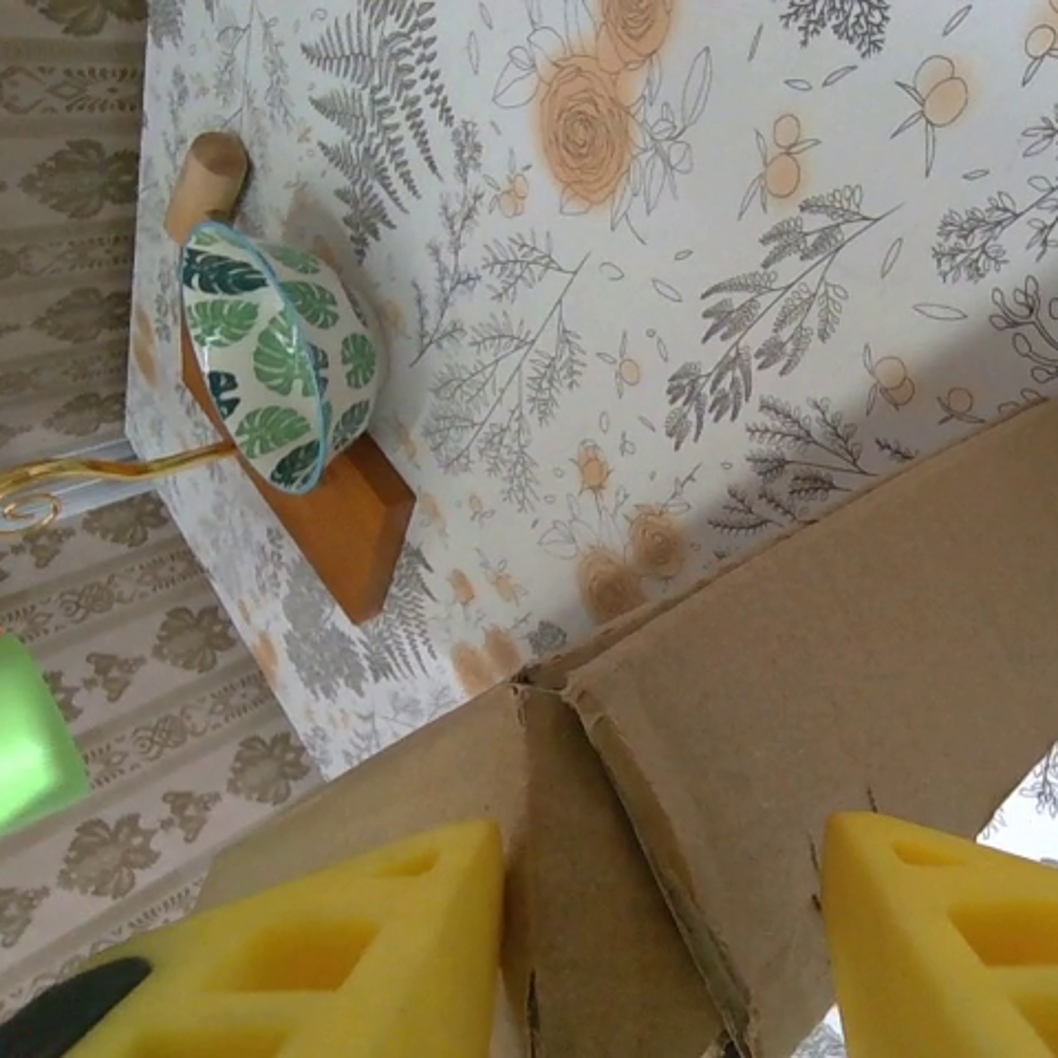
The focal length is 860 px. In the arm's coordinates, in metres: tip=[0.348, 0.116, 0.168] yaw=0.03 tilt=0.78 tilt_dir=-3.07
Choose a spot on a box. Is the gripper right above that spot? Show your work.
Box: at (871, 640)
Spot straight below the gripper: (683, 843)
Error right in the picture ~ -0.006 m (as if seen from straight overhead; perspective puts the point's pixel right of the landing spot)
Error up in the picture ~ 0.001 m
Picture right, in the arm's axes = (cos(yaw), sin(yaw)) = (cos(0.03), sin(0.03)) = (1.000, 0.030)
Picture up, in the arm's axes = (-sin(yaw), cos(yaw)) = (-0.030, 1.000)
Move = error right * picture right + error up * picture up = -0.006 * (1.000, 0.030) + 0.001 * (-0.030, 1.000) = (-0.006, 0.001) m
New position = tip + move = (0.348, 0.116) + (-0.006, 0.001) = (0.342, 0.117) m
Length of the move = sqrt((-0.006)**2 + 0.001**2) = 0.006 m
Lined up (within 0.02 m)? 0.006 < 0.02, so yes
